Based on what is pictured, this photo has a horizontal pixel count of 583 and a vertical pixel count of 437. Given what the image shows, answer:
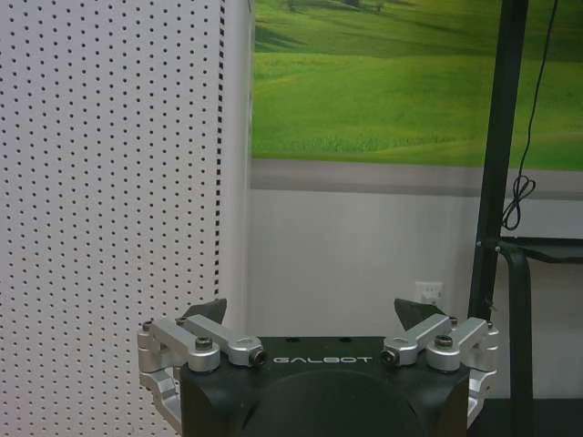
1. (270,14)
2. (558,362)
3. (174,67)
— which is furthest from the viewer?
(558,362)

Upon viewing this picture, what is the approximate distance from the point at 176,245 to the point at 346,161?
0.641m

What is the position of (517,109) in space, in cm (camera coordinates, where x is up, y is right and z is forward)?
(32.4, 63.7, 101.2)

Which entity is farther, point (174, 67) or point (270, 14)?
point (270, 14)

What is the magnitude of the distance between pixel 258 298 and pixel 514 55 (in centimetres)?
90.7

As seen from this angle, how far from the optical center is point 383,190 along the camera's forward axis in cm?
102.7

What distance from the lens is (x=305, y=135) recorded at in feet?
3.275

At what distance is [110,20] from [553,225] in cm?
120.2

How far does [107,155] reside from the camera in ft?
1.541

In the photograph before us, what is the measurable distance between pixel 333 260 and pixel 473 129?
543 millimetres

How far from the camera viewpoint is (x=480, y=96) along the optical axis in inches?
39.52

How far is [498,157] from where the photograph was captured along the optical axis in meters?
0.887

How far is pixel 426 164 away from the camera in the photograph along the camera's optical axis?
3.354 ft

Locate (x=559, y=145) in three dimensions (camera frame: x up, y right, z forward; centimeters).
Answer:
(22.7, 76.9, 103.0)

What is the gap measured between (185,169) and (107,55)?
17.2cm

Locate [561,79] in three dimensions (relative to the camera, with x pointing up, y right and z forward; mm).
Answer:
(406, 756, 1006)

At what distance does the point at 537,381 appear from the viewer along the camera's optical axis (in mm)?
1128

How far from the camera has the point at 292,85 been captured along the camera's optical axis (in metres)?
0.979

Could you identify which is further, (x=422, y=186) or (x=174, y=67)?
(x=422, y=186)

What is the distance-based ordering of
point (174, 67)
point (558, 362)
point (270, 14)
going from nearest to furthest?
1. point (174, 67)
2. point (270, 14)
3. point (558, 362)

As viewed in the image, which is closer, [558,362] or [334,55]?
[334,55]

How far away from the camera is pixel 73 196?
473mm

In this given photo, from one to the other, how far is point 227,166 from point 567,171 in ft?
3.429
